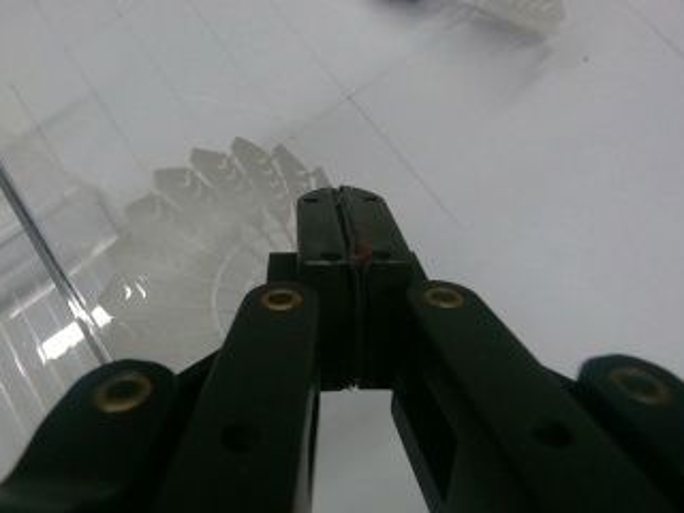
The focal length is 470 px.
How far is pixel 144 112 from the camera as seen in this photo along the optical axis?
203mm

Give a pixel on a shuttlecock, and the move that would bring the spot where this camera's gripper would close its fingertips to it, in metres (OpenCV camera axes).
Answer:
[201,229], offset (-0.056, -0.007, 0.083)

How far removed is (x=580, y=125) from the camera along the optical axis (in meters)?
0.198

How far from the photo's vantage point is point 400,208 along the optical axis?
0.629ft

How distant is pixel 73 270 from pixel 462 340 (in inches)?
6.90

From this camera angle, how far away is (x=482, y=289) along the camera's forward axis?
7.26 inches

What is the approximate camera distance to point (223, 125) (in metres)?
0.201

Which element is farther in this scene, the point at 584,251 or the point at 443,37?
the point at 443,37

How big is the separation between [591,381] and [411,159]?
0.471ft

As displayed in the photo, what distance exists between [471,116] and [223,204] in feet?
0.364

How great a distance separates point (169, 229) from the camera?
0.190 m

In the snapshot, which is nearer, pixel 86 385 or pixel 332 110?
pixel 86 385

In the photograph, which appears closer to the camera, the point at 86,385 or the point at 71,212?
the point at 86,385

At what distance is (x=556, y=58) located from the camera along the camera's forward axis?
0.204 m

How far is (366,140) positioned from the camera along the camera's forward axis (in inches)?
7.81

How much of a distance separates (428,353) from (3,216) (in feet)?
0.673

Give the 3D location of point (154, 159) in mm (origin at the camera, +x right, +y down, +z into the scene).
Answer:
(-82, -43, 198)

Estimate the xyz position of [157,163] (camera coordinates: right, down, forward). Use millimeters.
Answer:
(-81, -41, 198)
